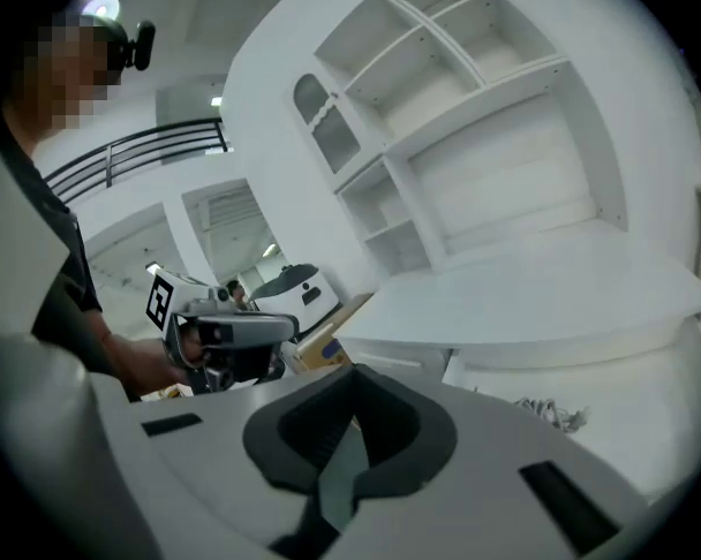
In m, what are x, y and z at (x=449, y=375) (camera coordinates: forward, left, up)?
(0.296, -0.196, -0.192)

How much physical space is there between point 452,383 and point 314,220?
129.2cm

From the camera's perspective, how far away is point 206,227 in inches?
87.17

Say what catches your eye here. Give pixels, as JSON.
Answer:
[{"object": "cord", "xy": [549, 410]}]

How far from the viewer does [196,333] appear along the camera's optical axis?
0.142m

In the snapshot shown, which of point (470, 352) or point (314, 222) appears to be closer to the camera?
point (470, 352)

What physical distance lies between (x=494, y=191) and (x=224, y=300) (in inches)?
34.88

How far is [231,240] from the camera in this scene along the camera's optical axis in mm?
3074

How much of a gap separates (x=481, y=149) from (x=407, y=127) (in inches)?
13.13

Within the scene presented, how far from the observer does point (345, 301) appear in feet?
4.935

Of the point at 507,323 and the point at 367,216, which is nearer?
the point at 507,323

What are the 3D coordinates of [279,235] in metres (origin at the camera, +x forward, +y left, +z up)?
(1.769, 0.764, 0.475)

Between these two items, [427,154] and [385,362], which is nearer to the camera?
[385,362]

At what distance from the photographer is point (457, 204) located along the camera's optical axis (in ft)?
2.124

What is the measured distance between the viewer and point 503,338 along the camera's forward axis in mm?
254

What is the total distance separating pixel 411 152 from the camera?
60.8 cm

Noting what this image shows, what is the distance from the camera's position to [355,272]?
1.248m

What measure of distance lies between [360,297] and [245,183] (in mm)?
2027
